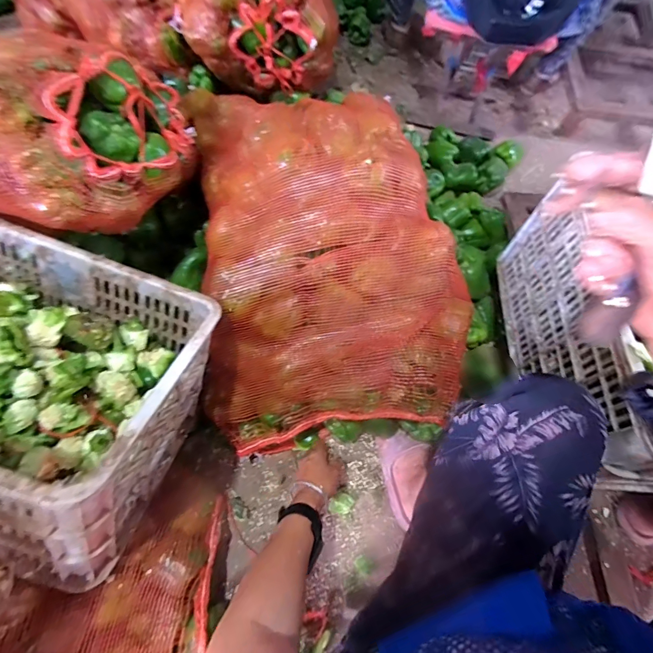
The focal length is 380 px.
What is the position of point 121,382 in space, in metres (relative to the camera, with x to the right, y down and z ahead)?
(-0.320, 0.087, 0.595)

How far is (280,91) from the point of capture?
1019mm

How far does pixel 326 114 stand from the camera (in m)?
0.728

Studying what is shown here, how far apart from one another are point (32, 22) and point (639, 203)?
2.124 metres

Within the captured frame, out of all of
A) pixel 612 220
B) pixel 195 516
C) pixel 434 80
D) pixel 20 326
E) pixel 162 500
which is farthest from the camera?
pixel 434 80

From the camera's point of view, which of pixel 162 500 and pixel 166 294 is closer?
pixel 166 294

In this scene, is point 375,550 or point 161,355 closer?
point 161,355

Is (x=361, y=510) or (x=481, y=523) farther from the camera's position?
(x=361, y=510)

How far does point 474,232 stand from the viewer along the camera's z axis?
101.4cm

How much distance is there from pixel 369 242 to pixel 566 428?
447 millimetres

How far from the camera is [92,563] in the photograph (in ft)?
1.709

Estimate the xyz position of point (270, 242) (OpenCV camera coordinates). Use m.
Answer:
(-0.095, -0.142, 0.648)

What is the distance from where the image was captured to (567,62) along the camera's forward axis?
112.9cm

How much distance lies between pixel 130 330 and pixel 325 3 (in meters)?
0.843

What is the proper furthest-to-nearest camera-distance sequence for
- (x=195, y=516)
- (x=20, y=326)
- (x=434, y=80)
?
(x=434, y=80) → (x=195, y=516) → (x=20, y=326)

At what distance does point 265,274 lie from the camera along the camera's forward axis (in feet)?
2.137

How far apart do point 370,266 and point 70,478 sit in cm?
60.0

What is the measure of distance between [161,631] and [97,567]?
14.8 centimetres

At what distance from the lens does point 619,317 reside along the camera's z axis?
0.272 metres

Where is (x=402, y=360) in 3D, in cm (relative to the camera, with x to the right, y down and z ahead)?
(13.8, 6.3, 70.0)

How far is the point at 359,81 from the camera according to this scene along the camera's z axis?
1.276 meters

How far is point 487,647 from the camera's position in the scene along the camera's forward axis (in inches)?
11.44

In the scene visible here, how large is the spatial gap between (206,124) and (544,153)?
0.974 meters
